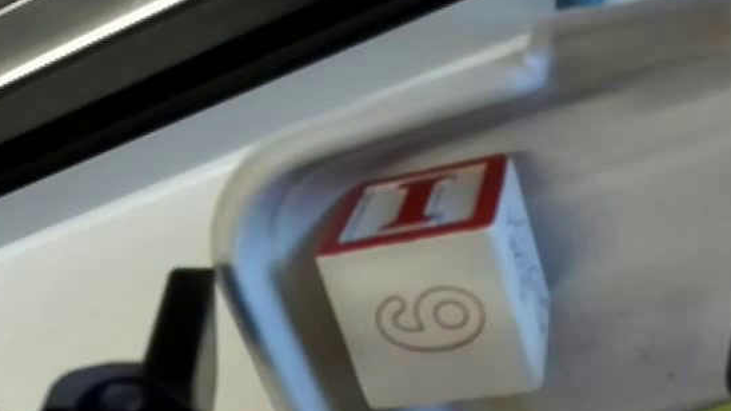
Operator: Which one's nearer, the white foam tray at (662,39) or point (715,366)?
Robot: the white foam tray at (662,39)
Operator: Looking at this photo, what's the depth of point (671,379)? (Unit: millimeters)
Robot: 195 millimeters
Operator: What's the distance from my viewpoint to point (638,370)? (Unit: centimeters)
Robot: 19.5 centimeters
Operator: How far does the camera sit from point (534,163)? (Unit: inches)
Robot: 7.0 inches
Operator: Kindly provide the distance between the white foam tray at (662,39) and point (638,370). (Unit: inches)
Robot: 2.7 inches
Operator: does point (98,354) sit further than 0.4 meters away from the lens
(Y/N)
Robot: N
